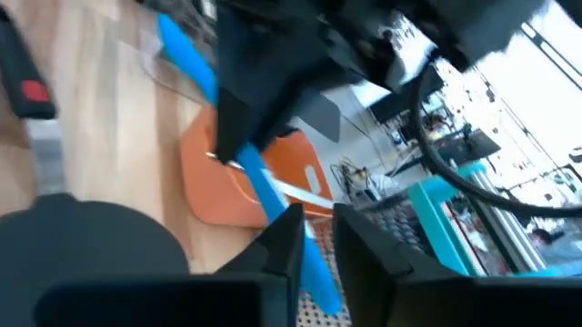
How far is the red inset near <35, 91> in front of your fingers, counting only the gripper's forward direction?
Something like 12.8 cm.

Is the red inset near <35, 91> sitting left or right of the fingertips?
Left, as far as I can tell.

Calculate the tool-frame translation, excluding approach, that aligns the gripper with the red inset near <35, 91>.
Move the gripper 20.1 cm to the left and 3.0 cm up.

